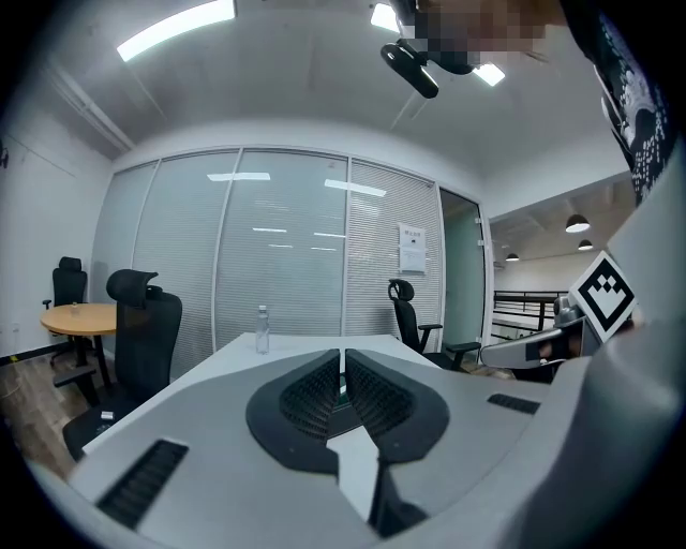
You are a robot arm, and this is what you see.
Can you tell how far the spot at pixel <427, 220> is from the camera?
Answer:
Close to 1589 mm.
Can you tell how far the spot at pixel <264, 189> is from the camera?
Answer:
Close to 1267 mm.
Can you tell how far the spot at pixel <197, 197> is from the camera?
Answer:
Close to 1127 mm.
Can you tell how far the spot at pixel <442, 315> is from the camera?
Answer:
Close to 1534 mm.
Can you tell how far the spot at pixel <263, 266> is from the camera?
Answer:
Close to 1231 mm.
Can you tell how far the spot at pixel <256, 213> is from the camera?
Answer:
Close to 1243 mm.
